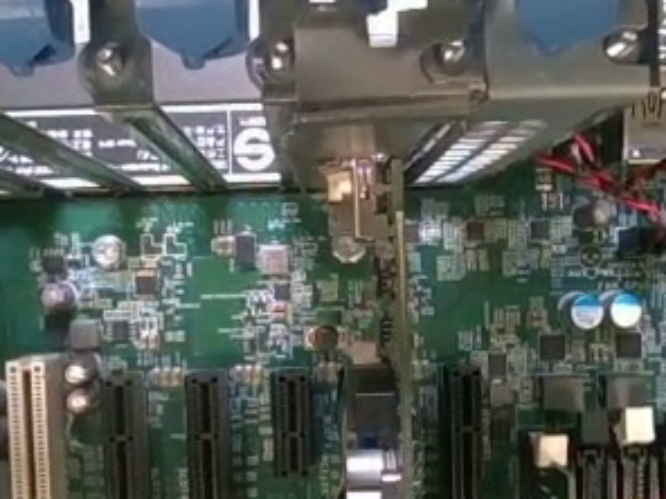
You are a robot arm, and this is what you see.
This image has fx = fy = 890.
**Question:** how far away is the motherboard at column 192, row 284 from the spot at column 91, row 223
In centimeters, please. Tell me briefly.
**Answer:** That's roughly 3 cm.

**Question:** So how far is the spot at column 619, row 421 from the spot at column 295, row 131? In centimeters, please. Tell me briefly.
**Answer:** It comes to 12 cm.

**Question:** The motherboard at column 192, row 284 is how far from the camera? In centimeters, please. Tell me briefly.
**Answer:** Estimated at 21 cm.

